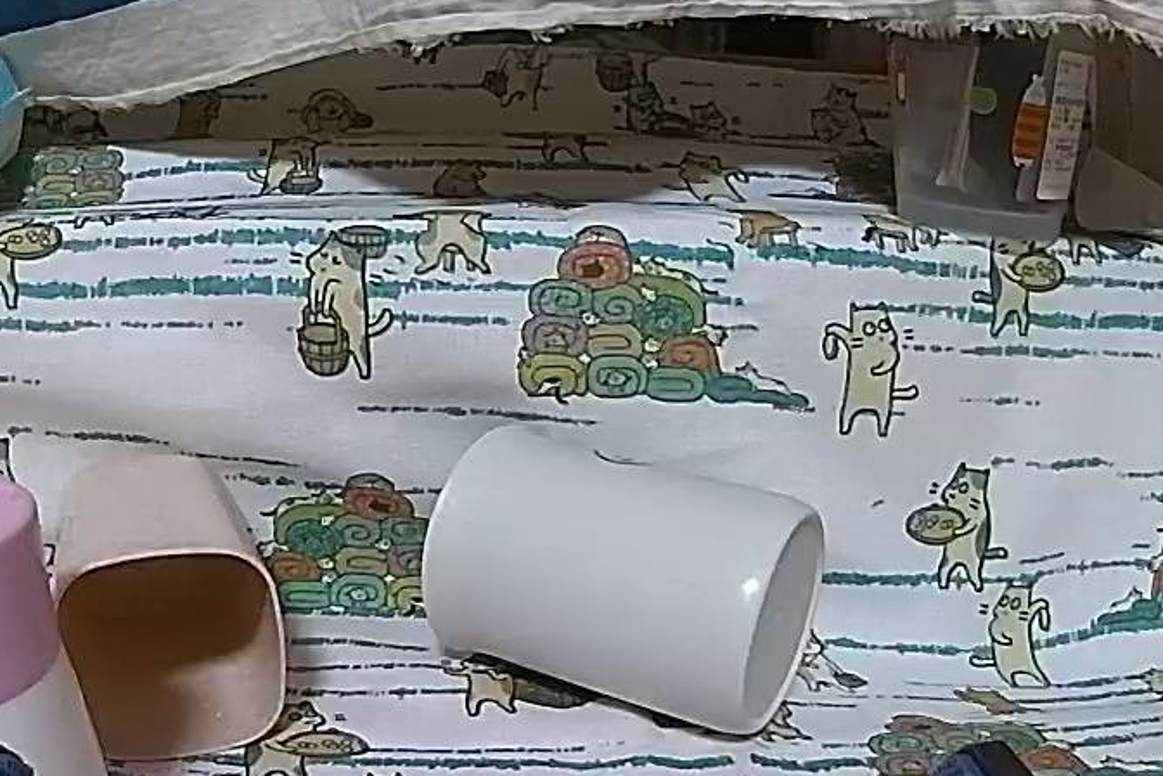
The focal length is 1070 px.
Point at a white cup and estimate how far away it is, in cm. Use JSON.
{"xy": [655, 588], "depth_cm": 30.9}
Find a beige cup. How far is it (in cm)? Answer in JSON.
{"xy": [163, 596], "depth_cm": 35.4}
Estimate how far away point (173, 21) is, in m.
0.40
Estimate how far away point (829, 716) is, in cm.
34.7
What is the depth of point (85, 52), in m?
0.42
